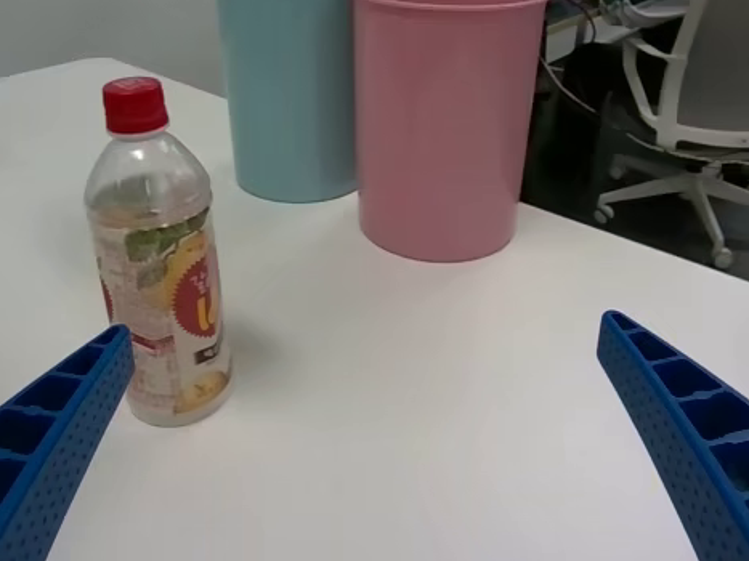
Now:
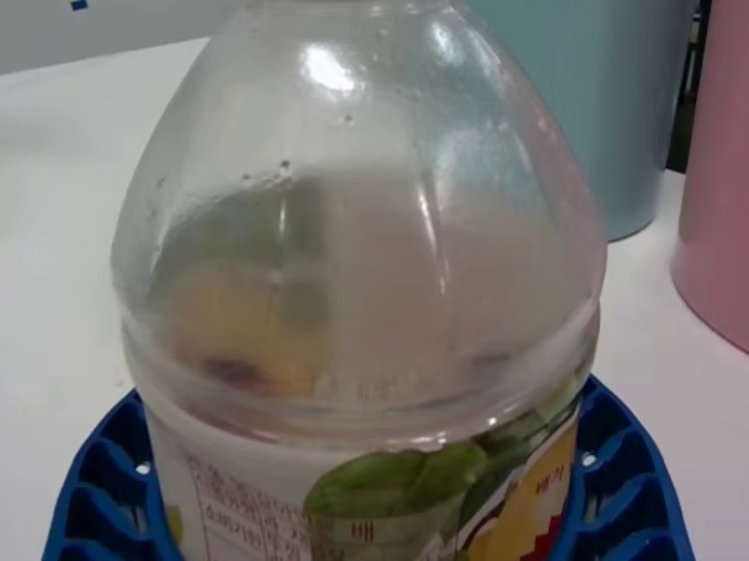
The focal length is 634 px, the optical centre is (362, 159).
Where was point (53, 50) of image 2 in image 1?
out of view
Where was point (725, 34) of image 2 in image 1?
[355, 93]
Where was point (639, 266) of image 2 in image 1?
[343, 210]
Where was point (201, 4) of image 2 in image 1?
[70, 18]
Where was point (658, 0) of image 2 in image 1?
[339, 70]
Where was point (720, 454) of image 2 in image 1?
[344, 284]
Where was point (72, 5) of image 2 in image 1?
out of view
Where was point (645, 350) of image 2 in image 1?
[329, 248]
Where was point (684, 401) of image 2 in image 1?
[337, 267]
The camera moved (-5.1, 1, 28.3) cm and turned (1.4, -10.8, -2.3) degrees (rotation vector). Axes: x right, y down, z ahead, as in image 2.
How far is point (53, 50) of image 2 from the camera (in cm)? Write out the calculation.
Same point in image 1: out of view, so can't triangulate
Depth by eye ≈ 126.5 cm
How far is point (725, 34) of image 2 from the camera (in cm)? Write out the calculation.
Same point in image 1: (355, 93)
Lens distortion: small
With the camera's turn undone = (355, 93) rotated by (-1.4, 10.8, 2.3) degrees = (478, 110)
Disparity in x = 478 − 725 = -247 px
Pixels from centre = 478 − 362 = 116 px
Depth = (focal length × move right − pixels from centre × move ahead) / disparity = (634 × (-5.1) − 116 × 28.3) / (-247) = (-3233.4 − 3282.8) / (-247) = -6516.2 / (-247) = 26.4 cm
